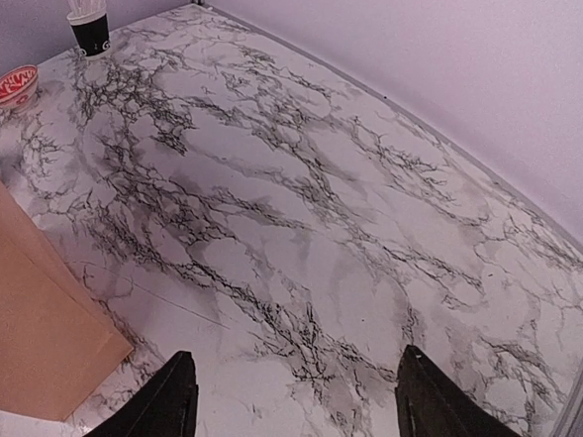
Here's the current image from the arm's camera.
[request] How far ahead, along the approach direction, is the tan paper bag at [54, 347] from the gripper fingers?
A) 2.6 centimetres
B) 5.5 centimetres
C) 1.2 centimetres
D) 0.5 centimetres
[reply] B) 5.5 centimetres
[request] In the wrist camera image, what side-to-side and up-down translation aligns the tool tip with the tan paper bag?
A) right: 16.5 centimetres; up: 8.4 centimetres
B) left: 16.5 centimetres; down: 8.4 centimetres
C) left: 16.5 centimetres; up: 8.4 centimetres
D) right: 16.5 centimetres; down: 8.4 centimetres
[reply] B) left: 16.5 centimetres; down: 8.4 centimetres
